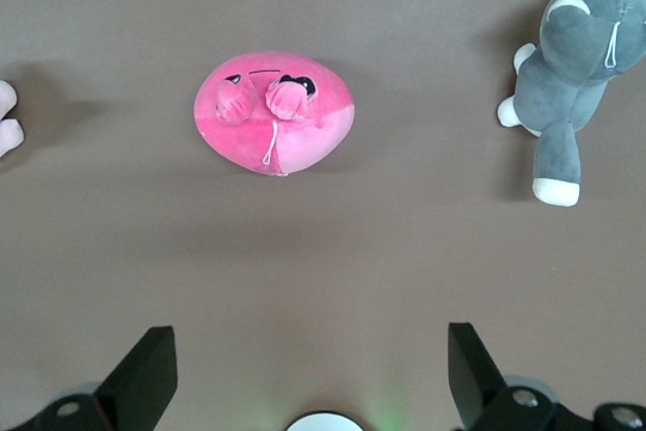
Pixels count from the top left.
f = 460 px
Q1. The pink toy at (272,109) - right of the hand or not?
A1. No.

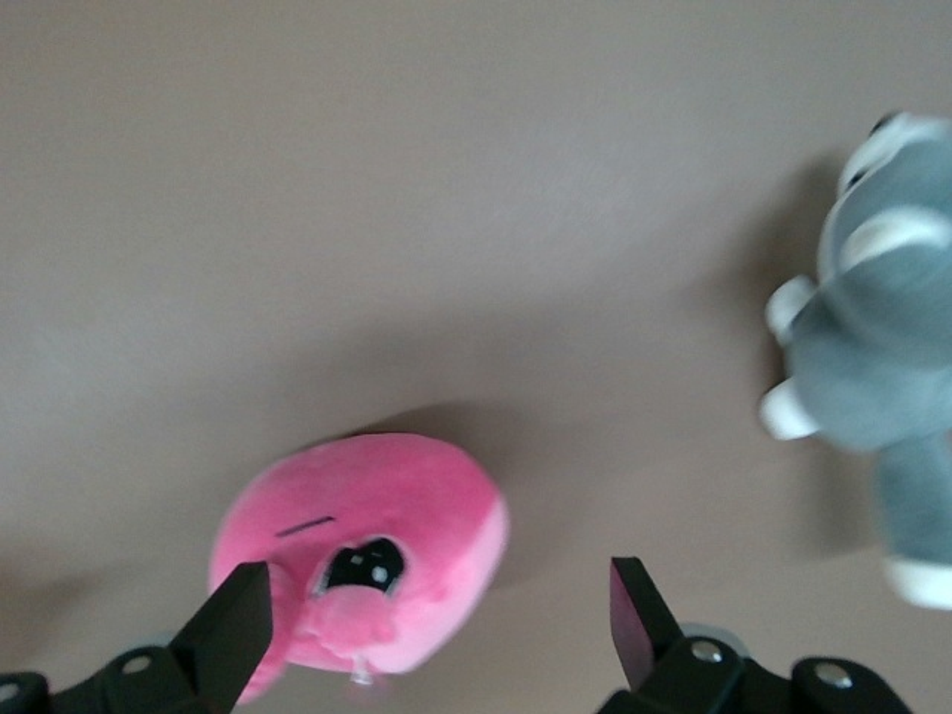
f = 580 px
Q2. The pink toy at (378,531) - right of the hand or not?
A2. No.

